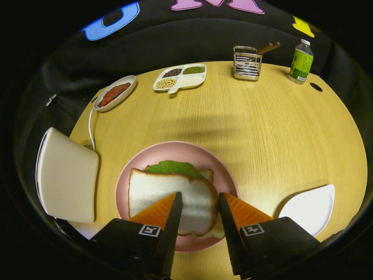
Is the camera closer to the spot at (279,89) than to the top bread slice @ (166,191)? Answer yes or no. no
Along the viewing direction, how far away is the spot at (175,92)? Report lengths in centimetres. 32.6 cm or so.
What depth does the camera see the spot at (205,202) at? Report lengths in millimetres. I'd say 130 mm.
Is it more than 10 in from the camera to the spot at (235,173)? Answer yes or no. no
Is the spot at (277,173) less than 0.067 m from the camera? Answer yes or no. no
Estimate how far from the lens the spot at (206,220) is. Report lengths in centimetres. 11.8 cm from the camera.
